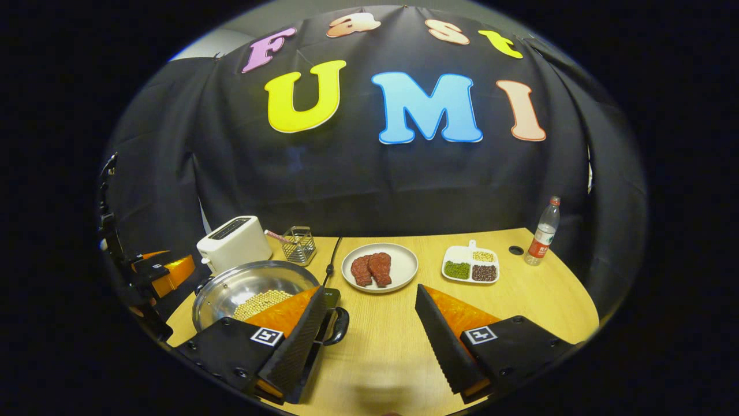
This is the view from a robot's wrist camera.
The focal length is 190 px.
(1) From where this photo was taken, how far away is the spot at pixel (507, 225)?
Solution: 24.7 inches.
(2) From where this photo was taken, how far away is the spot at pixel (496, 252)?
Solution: 19.6 inches.
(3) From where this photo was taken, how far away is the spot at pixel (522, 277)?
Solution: 14.0 inches.
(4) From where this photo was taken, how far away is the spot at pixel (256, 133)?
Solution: 23.0 inches.
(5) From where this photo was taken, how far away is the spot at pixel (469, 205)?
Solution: 24.6 inches.
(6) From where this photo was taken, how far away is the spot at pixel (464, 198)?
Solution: 24.4 inches.
